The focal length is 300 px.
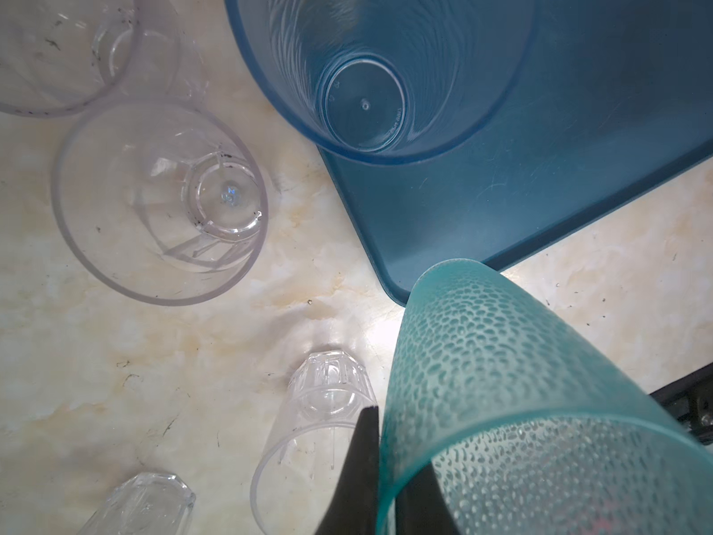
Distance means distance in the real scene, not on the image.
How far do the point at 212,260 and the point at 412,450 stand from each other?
20.4cm

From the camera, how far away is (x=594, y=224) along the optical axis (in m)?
0.244

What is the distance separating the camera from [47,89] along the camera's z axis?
19.7 cm

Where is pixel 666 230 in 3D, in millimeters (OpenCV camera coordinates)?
(289, -32, 251)

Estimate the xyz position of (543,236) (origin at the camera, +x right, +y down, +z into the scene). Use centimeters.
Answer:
(15.8, -2.4, 23.7)

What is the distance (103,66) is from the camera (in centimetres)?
19.5

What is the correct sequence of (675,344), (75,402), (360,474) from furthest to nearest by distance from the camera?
(675,344)
(75,402)
(360,474)

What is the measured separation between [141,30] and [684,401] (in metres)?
0.565

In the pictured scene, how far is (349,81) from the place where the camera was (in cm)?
20.1

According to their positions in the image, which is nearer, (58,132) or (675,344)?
(58,132)

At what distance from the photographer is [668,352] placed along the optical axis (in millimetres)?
283

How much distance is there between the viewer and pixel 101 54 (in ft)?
0.635

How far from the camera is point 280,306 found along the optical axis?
0.240 m

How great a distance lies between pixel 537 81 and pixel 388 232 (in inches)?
6.05

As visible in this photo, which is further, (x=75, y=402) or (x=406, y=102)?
(x=75, y=402)

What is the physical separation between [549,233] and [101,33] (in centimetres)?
33.7

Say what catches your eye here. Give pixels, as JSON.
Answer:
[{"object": "dimpled teal glass", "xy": [506, 370]}, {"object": "blue glass", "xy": [381, 78]}]

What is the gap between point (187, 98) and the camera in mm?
201
